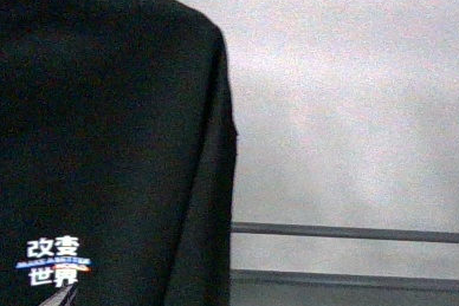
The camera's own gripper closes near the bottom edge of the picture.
Prompt: The distance from the gripper fingertips to the T-shirt @ (46,148) is what? (Unit: millimeters)
Response: Approx. 233 mm

